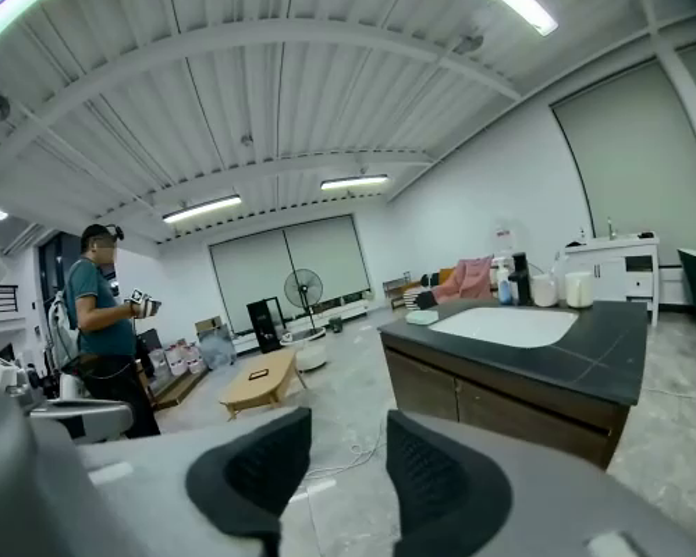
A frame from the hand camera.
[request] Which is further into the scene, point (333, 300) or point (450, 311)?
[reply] The farther one is point (333, 300).
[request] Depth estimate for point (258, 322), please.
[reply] It's about 3.95 metres away.
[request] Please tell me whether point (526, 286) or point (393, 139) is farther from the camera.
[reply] That's point (393, 139).
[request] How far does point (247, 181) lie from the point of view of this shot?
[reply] Maybe 2.73 metres.
